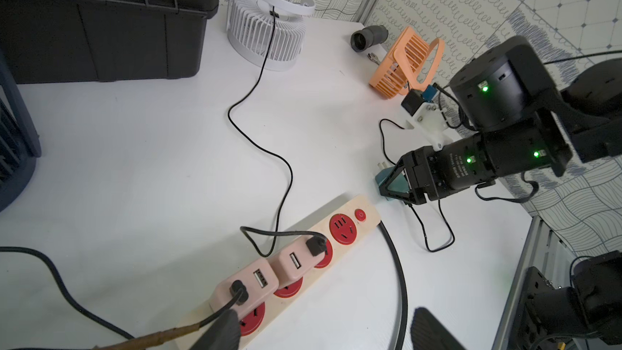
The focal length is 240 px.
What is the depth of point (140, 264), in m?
0.206
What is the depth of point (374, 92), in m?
0.546
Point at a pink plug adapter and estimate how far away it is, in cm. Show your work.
Pixel: (300, 256)
Edges: (288, 245), (307, 271)
Apparent size = √((307 - 288)² + (271 - 245)²) = 32 px
Actual size ≈ 2.4 cm
Depth = focal length × actual size / apparent size = 240 × 2.4 / 32 = 18.0 cm
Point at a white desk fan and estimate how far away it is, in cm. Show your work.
Pixel: (252, 2)
Edges: (227, 12), (304, 36)
Apparent size = √((304 - 227)² + (36 - 12)²) = 81 px
Actual size ≈ 12.5 cm
Depth = focal length × actual size / apparent size = 240 × 12.5 / 81 = 37.0 cm
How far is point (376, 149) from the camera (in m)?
0.439
